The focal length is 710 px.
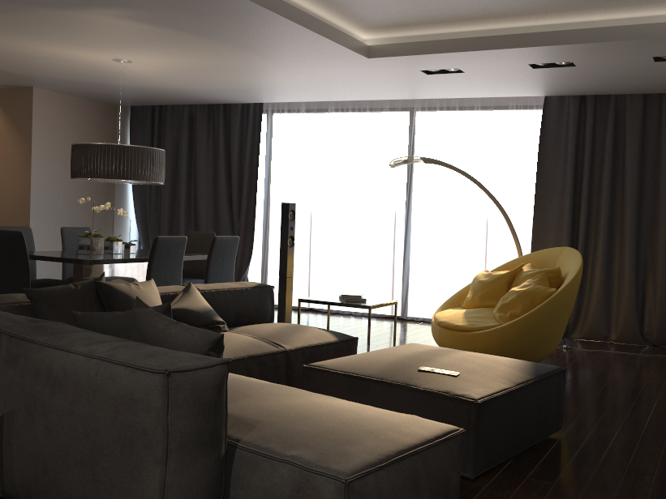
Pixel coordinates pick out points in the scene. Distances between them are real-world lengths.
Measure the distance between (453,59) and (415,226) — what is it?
110 inches

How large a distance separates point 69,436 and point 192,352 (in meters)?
0.48

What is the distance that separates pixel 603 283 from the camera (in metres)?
7.10

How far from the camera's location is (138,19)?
16.7ft

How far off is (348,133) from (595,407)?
4.91 m

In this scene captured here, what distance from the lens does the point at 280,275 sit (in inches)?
220

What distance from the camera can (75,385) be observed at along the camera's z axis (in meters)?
2.49

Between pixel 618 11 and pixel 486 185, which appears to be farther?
pixel 486 185

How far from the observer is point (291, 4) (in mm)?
5096

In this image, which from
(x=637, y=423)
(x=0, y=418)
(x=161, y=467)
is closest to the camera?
(x=161, y=467)

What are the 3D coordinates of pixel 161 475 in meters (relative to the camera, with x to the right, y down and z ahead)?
(-0.53, 0.69, 2.24)

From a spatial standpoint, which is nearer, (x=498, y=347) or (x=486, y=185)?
(x=498, y=347)

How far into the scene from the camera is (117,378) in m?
2.37

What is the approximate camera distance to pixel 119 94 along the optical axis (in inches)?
334

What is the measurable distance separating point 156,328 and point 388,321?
568 cm

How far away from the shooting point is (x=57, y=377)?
8.45ft

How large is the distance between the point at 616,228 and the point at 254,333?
4352 millimetres

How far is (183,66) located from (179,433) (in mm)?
5038

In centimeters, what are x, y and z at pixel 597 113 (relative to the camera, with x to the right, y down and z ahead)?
(270, -140, 711)

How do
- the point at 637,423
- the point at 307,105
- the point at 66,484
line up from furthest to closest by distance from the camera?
the point at 307,105, the point at 637,423, the point at 66,484

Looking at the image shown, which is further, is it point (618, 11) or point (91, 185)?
point (91, 185)

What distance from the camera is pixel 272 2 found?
4702mm

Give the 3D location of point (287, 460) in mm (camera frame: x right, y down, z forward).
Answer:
(-145, 678, 2308)
